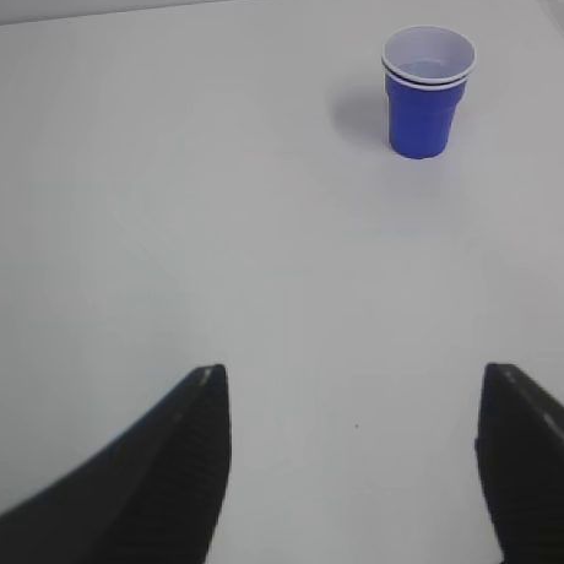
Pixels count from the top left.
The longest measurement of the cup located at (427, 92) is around 102 millimetres.
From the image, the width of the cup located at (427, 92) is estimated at 60 millimetres.
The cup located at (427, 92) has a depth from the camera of 439 millimetres.
